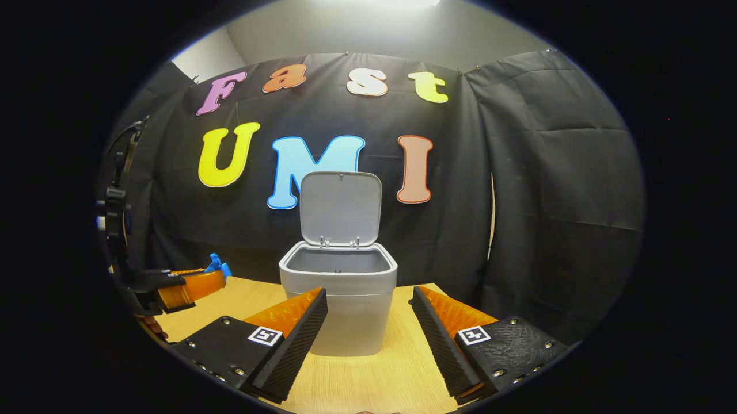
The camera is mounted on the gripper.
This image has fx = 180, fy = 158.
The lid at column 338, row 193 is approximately 193 mm in width.
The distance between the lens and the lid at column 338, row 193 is 413 mm.
